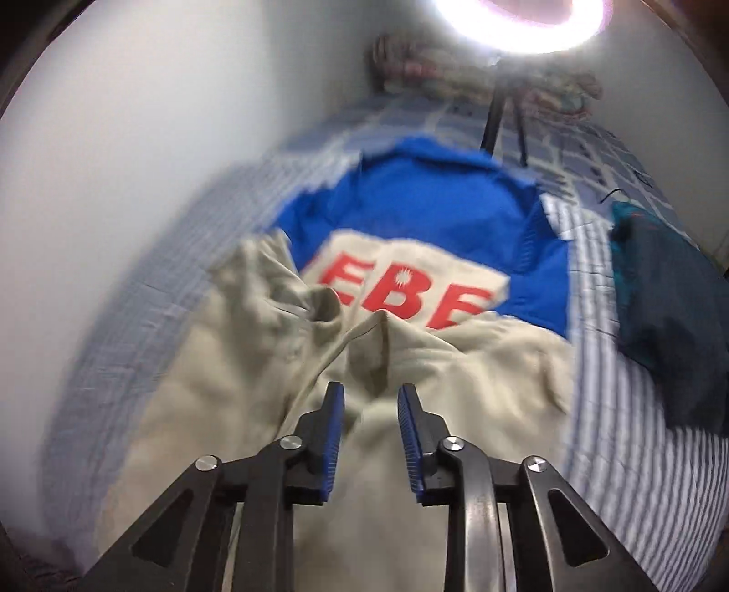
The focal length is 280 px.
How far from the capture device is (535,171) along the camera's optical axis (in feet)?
1.282

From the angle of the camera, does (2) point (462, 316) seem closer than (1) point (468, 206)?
Yes

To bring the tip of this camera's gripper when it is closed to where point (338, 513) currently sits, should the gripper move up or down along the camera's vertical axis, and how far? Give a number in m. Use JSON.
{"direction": "down", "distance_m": 0.087}

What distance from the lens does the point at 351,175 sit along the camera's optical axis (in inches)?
13.48

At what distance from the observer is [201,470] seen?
61mm

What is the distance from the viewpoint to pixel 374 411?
160mm

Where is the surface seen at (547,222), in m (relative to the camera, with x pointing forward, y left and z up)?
(0.261, -0.211, 0.107)

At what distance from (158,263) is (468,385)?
0.417 meters

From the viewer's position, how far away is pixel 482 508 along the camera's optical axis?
0.165 feet

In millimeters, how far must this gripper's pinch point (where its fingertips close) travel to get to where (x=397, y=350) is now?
51

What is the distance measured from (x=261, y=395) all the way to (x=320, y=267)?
0.125 metres

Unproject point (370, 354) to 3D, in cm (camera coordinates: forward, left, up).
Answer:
(17.8, -0.4, -2.5)

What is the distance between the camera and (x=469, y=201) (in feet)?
0.943

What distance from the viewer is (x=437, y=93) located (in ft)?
2.355

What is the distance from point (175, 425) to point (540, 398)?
0.902 feet

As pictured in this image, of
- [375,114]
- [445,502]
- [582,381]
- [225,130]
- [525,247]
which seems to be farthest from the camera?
[375,114]

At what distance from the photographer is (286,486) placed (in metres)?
0.063

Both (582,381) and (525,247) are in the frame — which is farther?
(525,247)

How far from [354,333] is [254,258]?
0.379 ft

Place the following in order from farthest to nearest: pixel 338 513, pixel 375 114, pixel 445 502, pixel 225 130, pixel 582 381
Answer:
pixel 375 114 → pixel 225 130 → pixel 582 381 → pixel 338 513 → pixel 445 502

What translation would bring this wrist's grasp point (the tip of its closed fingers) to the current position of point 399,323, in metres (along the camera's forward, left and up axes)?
(0.047, -0.021, 0.032)

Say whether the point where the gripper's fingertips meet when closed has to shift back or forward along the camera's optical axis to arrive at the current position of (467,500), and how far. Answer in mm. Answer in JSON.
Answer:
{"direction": "back", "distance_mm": 76}

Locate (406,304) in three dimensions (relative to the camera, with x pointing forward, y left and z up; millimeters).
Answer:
(222, -33, 9)

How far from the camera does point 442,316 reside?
0.692ft

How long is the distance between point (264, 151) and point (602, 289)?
68.7 centimetres

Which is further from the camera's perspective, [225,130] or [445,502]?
[225,130]

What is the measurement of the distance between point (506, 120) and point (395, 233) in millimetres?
651
